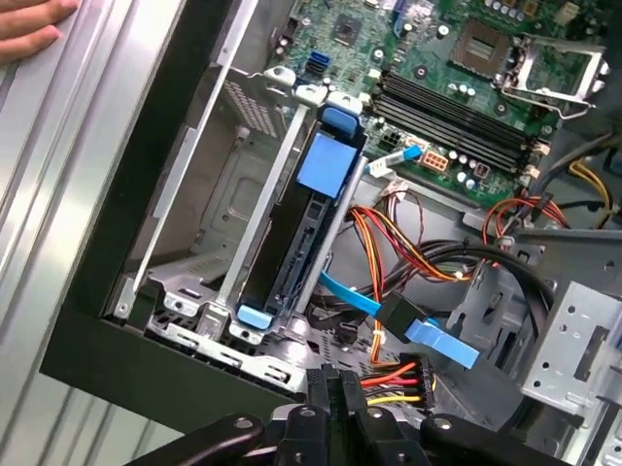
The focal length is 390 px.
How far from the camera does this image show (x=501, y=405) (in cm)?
25.0

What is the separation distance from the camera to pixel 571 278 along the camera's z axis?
235 millimetres

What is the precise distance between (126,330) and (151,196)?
0.063 metres

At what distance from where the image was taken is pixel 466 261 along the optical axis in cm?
32.3

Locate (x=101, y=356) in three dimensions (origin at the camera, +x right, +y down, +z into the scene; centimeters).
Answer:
(-9.7, 5.5, 17.6)

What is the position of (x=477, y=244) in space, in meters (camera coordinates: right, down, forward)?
(0.125, 0.004, 0.287)

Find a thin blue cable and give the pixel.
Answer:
(351, 292)

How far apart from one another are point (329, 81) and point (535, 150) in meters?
0.178

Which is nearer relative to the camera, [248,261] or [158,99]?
[158,99]

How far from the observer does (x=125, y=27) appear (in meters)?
0.341

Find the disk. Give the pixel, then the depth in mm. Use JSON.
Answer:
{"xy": [302, 224], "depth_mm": 193}

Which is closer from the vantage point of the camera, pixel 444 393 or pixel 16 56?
pixel 444 393

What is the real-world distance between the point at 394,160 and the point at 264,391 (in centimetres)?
18.2

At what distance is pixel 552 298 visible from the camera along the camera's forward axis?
23.2 cm

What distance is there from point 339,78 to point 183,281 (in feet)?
0.708

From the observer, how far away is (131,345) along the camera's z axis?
0.176m

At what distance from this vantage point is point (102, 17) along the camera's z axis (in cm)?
34.0

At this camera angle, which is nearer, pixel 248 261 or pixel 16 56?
pixel 248 261

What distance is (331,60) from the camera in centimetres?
32.3
